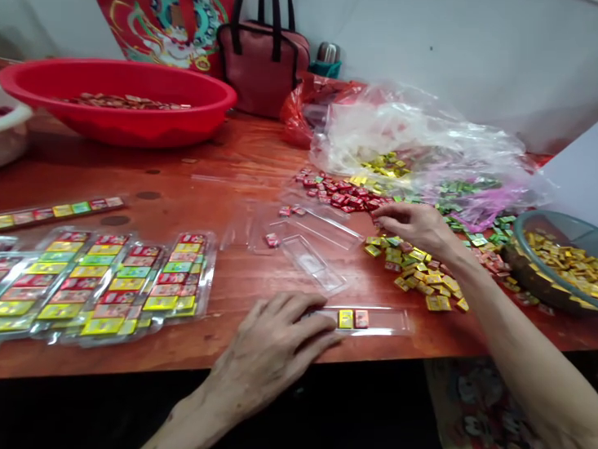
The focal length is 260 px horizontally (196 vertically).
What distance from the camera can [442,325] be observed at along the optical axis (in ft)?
1.05

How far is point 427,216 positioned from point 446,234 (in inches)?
1.55

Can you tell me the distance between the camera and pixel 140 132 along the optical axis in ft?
1.65

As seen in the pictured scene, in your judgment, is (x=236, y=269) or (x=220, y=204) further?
(x=220, y=204)

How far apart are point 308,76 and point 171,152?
1.299 ft

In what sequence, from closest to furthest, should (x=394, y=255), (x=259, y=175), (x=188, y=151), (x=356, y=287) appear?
1. (x=356, y=287)
2. (x=394, y=255)
3. (x=259, y=175)
4. (x=188, y=151)

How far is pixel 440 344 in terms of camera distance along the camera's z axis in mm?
303

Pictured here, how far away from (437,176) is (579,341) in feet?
1.41

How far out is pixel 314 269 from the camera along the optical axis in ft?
1.22

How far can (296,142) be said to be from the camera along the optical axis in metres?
0.63

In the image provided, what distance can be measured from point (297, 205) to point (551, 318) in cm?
47.2

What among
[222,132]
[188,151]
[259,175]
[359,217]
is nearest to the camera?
[359,217]

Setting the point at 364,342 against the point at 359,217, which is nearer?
the point at 364,342

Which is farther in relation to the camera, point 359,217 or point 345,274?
point 359,217

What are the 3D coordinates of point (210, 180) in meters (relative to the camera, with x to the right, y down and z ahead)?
(-0.155, -0.108, 0.511)

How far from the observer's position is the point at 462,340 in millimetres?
305

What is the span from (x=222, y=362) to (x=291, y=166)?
1.457ft

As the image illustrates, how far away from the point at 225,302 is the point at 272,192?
0.816 ft

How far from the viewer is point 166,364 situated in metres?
0.29

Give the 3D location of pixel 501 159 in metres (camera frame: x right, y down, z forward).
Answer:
(0.468, -0.199, 0.493)

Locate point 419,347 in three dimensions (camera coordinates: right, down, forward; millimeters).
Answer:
(146, 199, 301)

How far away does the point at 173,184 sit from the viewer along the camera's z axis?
49.8 centimetres

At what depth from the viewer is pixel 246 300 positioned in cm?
34.1
